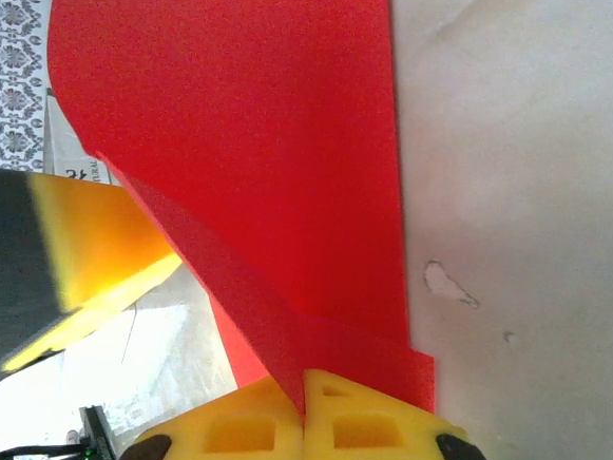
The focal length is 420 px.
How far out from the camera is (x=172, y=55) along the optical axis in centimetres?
10.9

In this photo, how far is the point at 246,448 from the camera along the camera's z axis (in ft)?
0.231

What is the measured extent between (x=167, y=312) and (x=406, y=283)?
16.5cm

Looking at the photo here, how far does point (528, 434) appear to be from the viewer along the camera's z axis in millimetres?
63

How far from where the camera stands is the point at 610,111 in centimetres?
5.4

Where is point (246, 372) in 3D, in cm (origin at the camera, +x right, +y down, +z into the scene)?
(-1.9, 4.6, 13.1)

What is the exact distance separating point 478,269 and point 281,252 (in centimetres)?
4.6

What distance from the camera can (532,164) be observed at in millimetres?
62

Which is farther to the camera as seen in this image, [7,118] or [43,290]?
[7,118]

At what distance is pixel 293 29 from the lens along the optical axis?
9.5 cm

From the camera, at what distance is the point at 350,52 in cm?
8.8

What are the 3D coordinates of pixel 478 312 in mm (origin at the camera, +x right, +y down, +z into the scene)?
(29, 14, 69)

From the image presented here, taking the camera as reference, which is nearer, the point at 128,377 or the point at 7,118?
the point at 128,377

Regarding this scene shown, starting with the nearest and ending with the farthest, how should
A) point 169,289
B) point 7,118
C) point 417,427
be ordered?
point 417,427, point 169,289, point 7,118

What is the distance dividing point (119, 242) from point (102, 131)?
0.102ft

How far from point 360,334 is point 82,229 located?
0.072 m

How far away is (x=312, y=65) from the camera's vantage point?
3.67 inches
